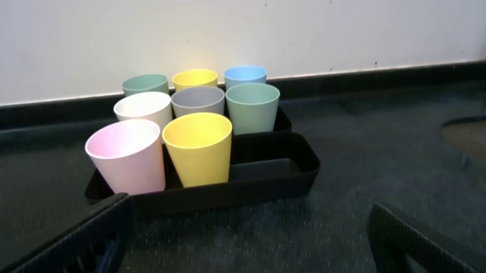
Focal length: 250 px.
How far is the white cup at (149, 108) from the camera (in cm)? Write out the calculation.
Actual size ~ 7.6 cm
Edges: (119, 101), (171, 114)
Apparent size = sqrt((171 - 119)**2 + (114 - 101)**2) = 54 px
Distance from the camera = focal length * actual size / apparent size = 250 * 7.6 / 54 = 35.2 cm
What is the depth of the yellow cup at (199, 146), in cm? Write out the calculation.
Actual size ~ 8.4 cm
Edges: (195, 113), (204, 184)
Apparent size = sqrt((204 - 195)**2 + (184 - 113)**2) = 72 px
Distance from the camera = focal length * actual size / apparent size = 250 * 8.4 / 72 = 29.2 cm
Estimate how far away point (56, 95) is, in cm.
44.1
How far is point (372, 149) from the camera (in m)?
0.36
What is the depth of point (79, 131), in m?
0.43
